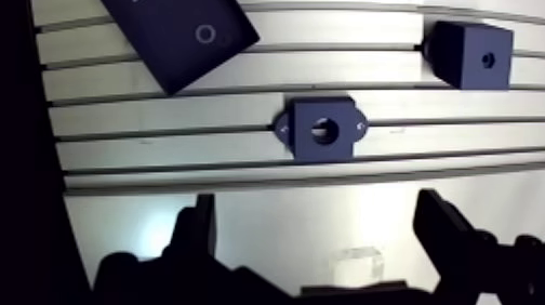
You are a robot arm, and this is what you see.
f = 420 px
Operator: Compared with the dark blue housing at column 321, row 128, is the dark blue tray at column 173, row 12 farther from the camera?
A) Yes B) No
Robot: B
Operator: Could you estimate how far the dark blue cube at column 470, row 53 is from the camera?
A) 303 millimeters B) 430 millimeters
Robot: B
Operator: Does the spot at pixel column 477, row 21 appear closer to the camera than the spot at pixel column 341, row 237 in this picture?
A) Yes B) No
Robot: A
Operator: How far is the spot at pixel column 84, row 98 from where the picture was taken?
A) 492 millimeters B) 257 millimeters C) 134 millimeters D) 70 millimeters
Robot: A
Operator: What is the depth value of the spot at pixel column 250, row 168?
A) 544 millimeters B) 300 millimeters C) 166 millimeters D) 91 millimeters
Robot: A
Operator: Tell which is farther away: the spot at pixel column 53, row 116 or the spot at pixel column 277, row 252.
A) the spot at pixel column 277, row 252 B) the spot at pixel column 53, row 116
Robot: A
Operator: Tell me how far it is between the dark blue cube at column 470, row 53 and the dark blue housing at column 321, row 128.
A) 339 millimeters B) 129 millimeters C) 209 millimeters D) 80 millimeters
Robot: C
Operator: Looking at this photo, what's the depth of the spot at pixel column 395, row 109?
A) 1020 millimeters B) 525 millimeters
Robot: B
